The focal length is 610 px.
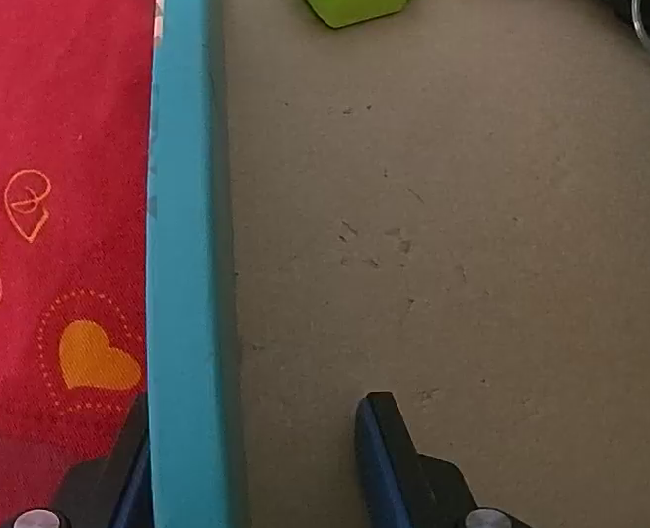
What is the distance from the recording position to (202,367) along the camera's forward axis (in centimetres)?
8.2

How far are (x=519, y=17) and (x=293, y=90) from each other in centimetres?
8.5

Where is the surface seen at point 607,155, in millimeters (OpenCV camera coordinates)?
(85, -32, 167)

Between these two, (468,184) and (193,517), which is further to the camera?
(468,184)

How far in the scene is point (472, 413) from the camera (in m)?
0.13

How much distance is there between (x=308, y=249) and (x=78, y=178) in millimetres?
64

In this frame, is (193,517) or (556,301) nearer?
(193,517)

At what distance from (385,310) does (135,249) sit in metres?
0.06

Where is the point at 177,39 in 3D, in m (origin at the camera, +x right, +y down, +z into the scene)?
(-0.027, -0.041, 0.105)

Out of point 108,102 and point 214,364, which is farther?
point 108,102

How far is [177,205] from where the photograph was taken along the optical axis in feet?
0.30

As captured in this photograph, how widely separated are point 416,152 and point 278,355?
6.5cm

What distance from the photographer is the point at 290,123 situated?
155 millimetres

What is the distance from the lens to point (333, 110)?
0.522ft

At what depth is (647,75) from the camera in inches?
7.26

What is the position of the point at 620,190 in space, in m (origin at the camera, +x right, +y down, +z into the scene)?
(0.087, -0.021, 0.163)

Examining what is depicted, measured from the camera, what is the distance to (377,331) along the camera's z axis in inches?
5.38

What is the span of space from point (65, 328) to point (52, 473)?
35 mm

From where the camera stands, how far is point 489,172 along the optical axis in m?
0.16

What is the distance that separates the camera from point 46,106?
15.8 cm

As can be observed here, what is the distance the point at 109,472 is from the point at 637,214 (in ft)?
0.50
